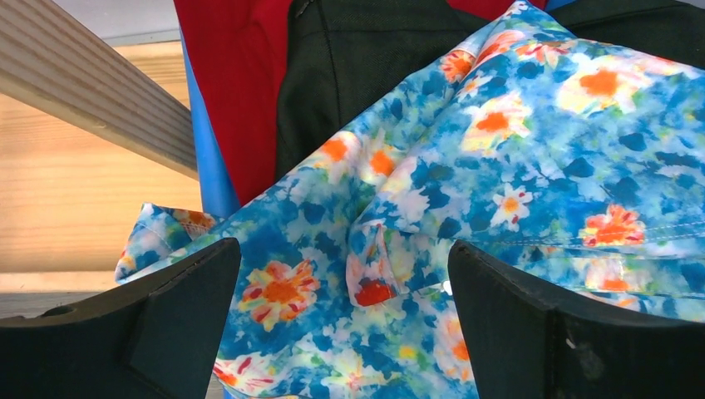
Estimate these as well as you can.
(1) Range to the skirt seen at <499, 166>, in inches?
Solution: 6.9
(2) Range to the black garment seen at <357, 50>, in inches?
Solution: 8.1
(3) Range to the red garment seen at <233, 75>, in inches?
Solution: 9.8
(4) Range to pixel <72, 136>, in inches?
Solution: 15.4
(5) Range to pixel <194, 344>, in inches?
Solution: 4.2
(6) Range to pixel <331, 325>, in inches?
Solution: 7.9
